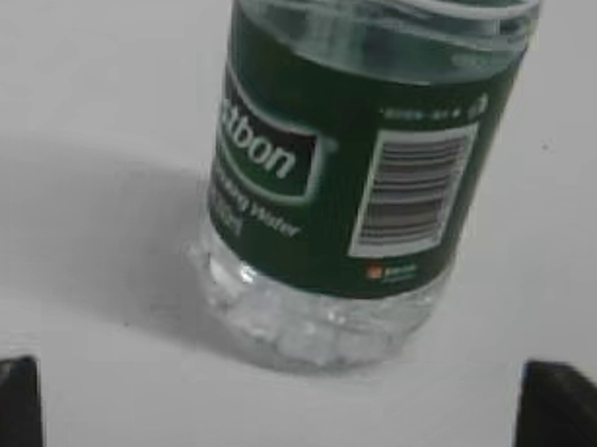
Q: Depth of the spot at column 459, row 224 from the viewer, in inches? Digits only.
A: 8.0
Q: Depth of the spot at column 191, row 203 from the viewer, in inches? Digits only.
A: 10.1
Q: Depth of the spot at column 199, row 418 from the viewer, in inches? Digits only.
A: 7.9
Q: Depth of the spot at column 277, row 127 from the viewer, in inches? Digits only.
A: 7.1
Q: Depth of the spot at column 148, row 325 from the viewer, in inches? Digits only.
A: 8.7
